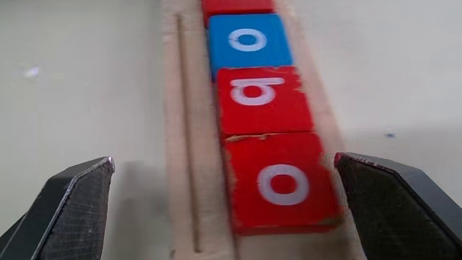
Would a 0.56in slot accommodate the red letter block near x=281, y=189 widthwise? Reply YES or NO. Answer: NO
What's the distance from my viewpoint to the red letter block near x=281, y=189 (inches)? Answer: 3.8in
